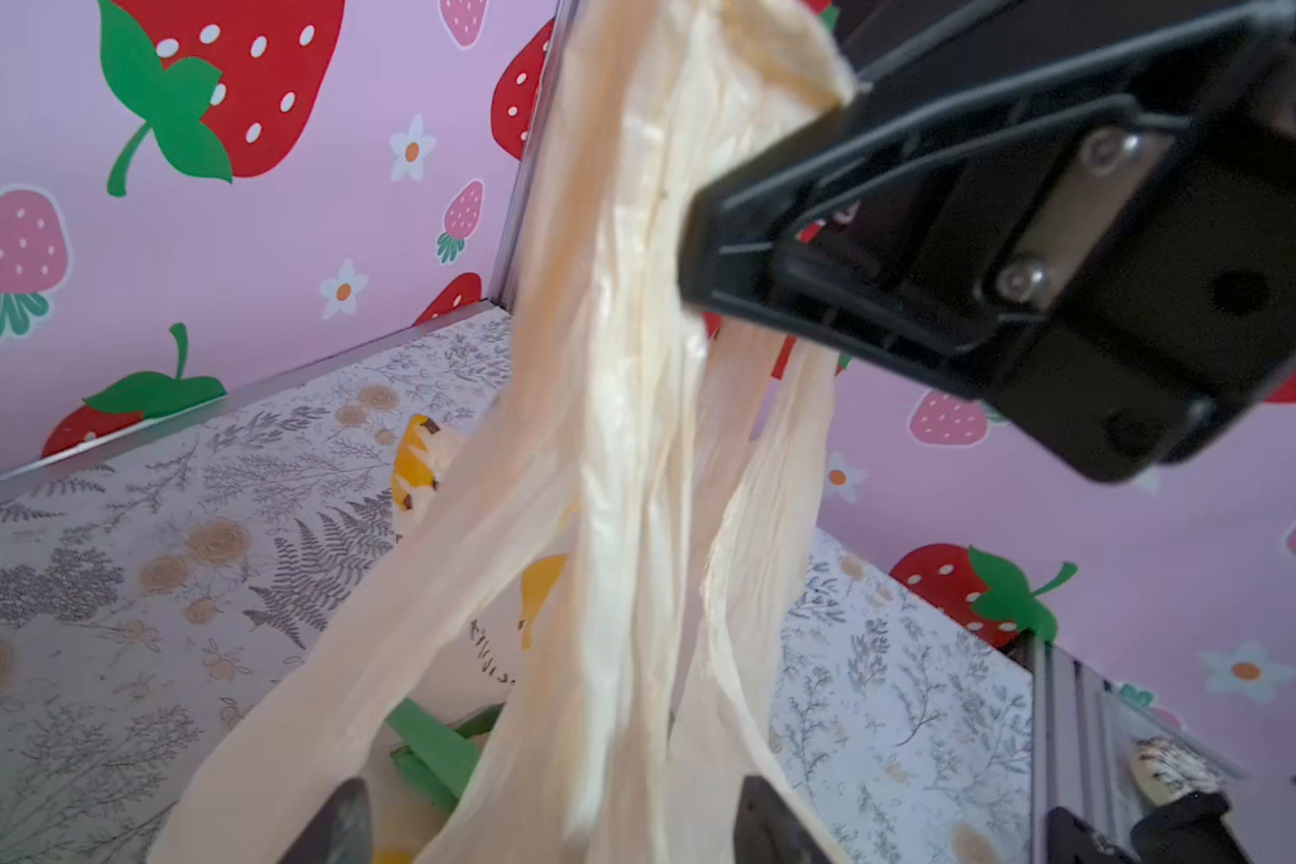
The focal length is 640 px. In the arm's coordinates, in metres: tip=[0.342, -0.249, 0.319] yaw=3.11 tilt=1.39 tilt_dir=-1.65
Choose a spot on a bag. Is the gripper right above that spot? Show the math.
Bag: pixel (638, 470)
Going straight down, the gripper lands: below the image
Error right in the image ~ 0.003 m
Error up in the image ~ 0.028 m
Image right, in the arm's axes = (cos(yaw), sin(yaw)) = (cos(3.11), sin(3.11)) = (-1.000, 0.032)
Image up, in the arm's axes = (-sin(yaw), cos(yaw)) = (-0.032, -1.000)
Move = error right * image right + error up * image up = 0.003 * (-1.000, 0.032) + 0.028 * (-0.032, -1.000) = (-0.004, -0.028) m
Target = tip + move = (0.342, -0.249) + (-0.004, -0.028) = (0.338, -0.277) m
Length of the move = sqrt((-0.004)**2 + (-0.028)**2) = 0.028 m
Lined up (within 0.02 m)? 0.028 >= 0.02, so no
